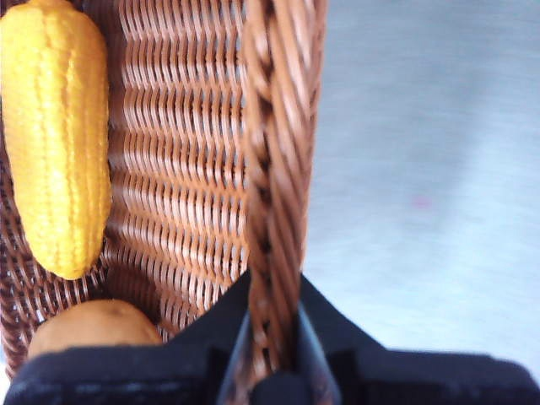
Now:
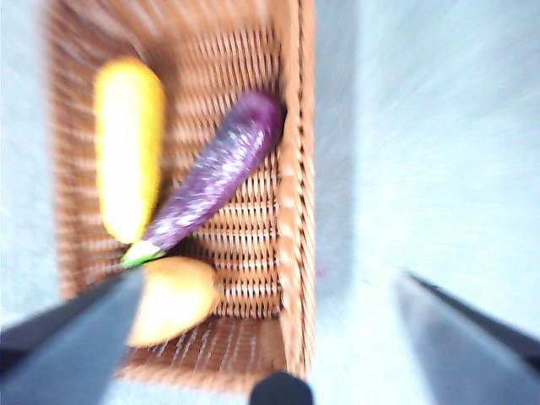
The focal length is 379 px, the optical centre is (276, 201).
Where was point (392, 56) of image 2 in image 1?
out of view
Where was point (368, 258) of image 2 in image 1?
[474, 193]
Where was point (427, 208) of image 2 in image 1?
out of view
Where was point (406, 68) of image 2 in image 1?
out of view
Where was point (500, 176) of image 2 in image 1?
out of view
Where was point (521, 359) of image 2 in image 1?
on the gripper
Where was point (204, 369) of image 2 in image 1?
on the gripper
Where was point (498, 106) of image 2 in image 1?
out of view
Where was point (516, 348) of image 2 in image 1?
on the gripper
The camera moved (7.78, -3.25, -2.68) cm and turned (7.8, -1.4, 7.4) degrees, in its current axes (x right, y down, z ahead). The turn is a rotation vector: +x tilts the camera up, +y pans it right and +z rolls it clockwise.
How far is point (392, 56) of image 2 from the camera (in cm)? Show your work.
In image 1: out of view, so can't triangulate
Depth ~ 27.5 cm
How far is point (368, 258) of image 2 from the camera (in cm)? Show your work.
In image 1: (474, 193)
Lens distortion: small
Corrected for the turn = (474, 193) rotated by (-7.8, 1.4, -7.4) degrees = (487, 218)
Disparity in x = 487 - 368 = 119 px
Pixels from centre = 487 - 276 = 211 px
Depth = (focal length * move right - pixels from centre * move ahead) / disparity = (379 * 7.78 - 211 * (-2.68)) / 119 = (2948.62 - (-565.48)) / 119 = 3514.1 / 119 = 29.5 cm
